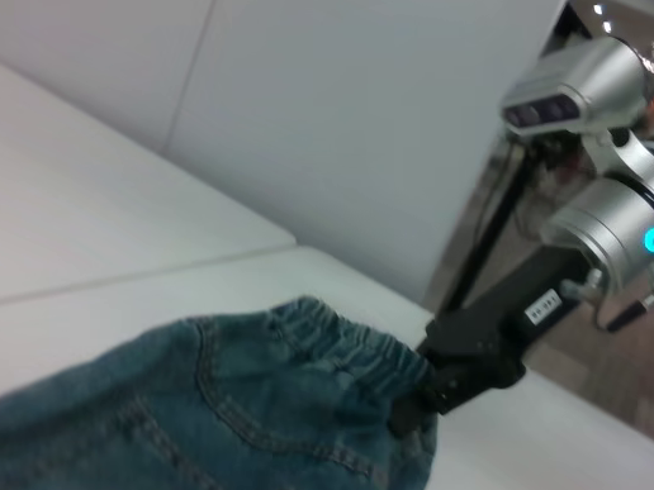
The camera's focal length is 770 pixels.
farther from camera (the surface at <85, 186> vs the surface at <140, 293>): the surface at <85, 186>
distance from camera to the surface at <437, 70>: 81.8 cm
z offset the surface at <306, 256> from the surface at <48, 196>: 14.0 cm
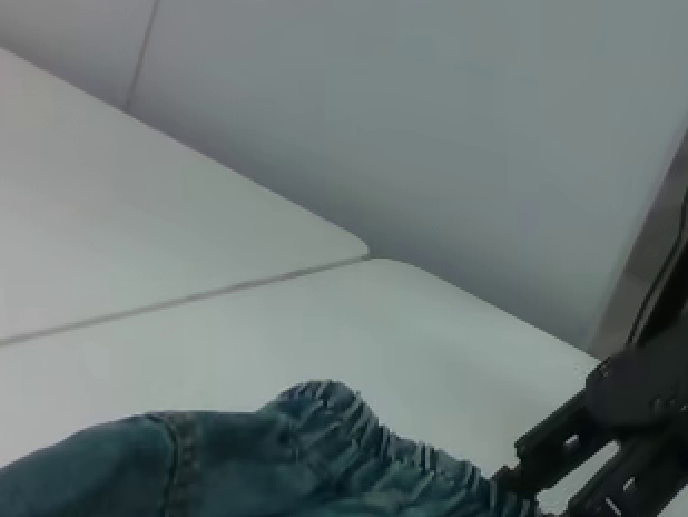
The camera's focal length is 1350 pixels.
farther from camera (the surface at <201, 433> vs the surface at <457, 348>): the surface at <457, 348>
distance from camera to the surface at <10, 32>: 101.6 cm
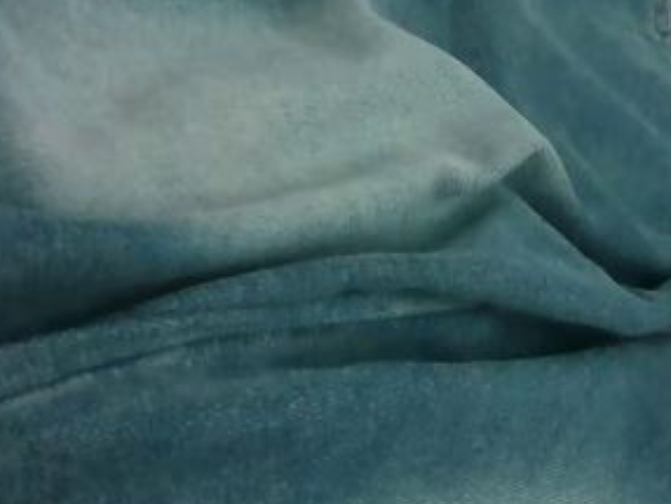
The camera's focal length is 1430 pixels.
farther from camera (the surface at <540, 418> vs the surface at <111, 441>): the surface at <540, 418>
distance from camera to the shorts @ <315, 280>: 27.1 cm
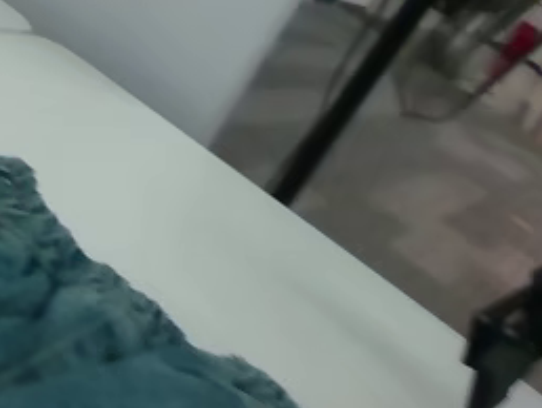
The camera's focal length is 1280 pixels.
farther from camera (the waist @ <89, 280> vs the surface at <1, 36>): the surface at <1, 36>
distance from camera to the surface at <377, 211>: 362.3 cm
